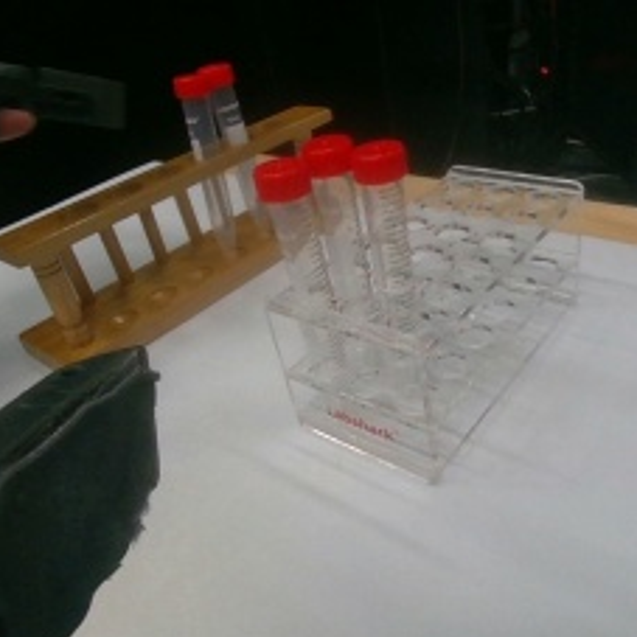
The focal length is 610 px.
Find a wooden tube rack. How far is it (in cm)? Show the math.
Location: (116, 315)
Edges: (150, 168), (209, 305)
Span in the image = sqrt((209 - 150)^2 + (305 - 168)^2) = 149 px
Real span: about 9.1 cm
Distance = focal length * real span / span in the image = 610 * 9.1 / 149 = 37.3 cm
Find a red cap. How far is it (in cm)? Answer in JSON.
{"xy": [380, 155], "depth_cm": 22.4}
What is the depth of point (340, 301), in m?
0.252
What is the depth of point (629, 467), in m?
0.253
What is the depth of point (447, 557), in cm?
23.0
